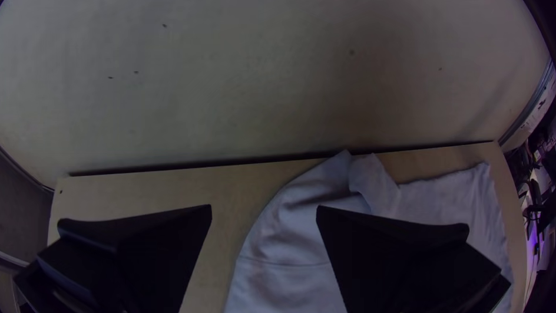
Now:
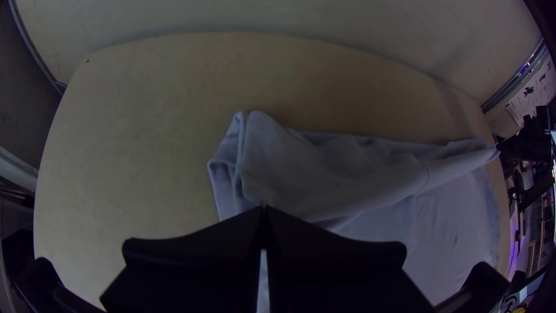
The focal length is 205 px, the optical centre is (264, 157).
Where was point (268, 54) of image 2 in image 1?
[254, 204]
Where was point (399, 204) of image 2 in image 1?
out of view
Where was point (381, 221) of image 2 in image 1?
out of view
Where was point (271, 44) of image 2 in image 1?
[257, 182]
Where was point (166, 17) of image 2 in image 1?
[122, 148]
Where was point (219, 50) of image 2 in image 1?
[192, 203]
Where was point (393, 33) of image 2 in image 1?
[416, 118]
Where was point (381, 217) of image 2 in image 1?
out of view
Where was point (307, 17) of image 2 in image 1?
[304, 130]
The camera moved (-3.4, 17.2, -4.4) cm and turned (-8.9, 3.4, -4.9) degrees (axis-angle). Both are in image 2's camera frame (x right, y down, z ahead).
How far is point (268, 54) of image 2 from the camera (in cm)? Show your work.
Same point in image 1: (254, 204)
Lens distortion: too large to triangulate
Depth ≈ 27.9 cm
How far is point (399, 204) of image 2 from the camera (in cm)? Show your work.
Same point in image 1: out of view, so can't triangulate
Depth ≈ 20.2 cm
